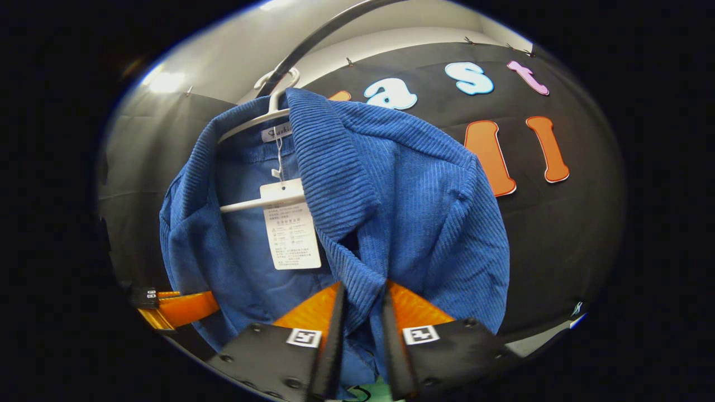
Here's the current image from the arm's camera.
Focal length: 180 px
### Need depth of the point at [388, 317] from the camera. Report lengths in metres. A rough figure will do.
The depth is 0.08 m.

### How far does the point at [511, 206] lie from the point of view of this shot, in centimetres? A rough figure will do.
Around 49 cm.

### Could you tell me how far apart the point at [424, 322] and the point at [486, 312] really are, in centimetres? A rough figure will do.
Approximately 14 cm.

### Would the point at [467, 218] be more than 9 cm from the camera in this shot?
Yes.

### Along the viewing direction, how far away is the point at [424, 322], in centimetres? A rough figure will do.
Its depth is about 7 cm.

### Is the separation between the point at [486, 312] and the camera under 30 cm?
Yes.

